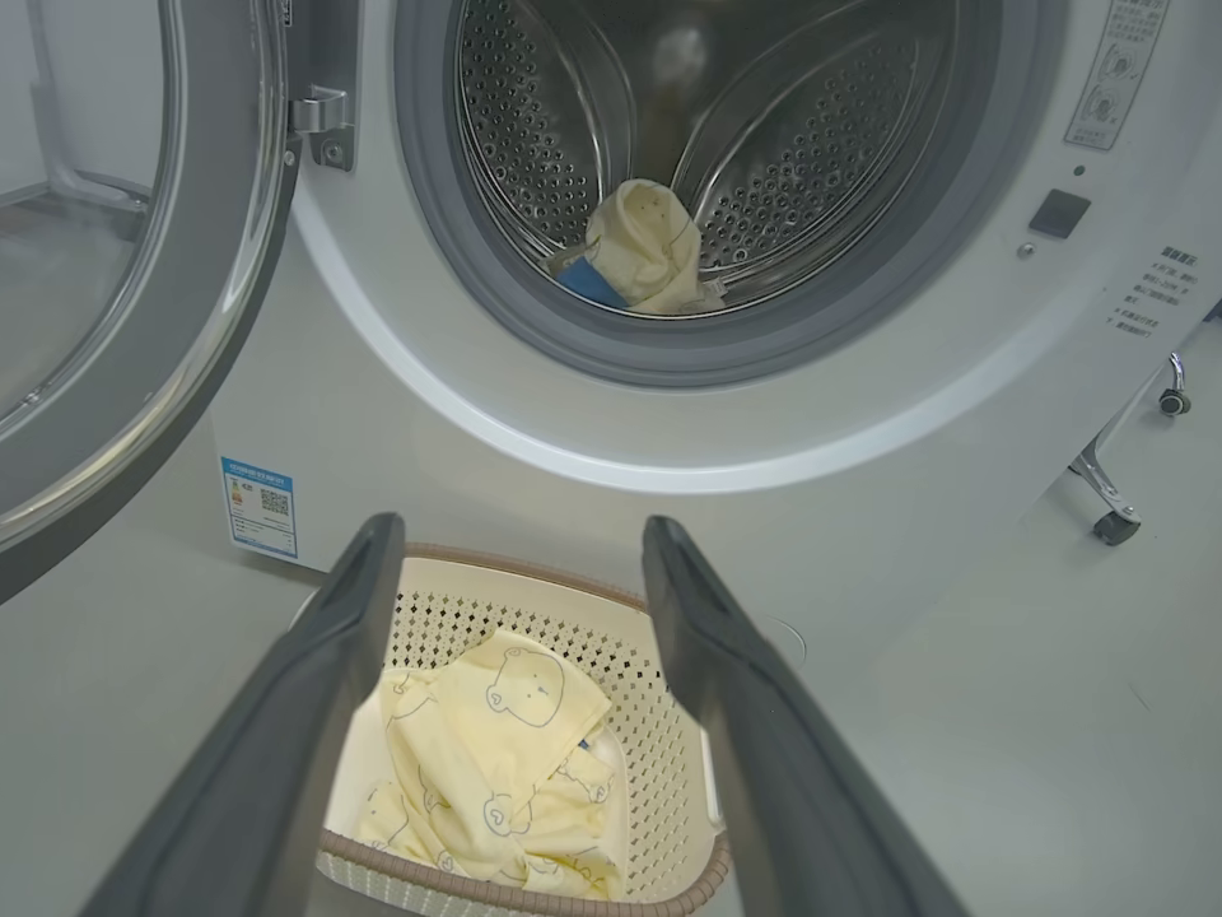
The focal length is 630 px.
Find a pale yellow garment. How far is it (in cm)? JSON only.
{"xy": [490, 810], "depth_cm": 42.4}
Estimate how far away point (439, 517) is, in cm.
51.2
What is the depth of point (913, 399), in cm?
39.8
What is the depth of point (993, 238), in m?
0.339
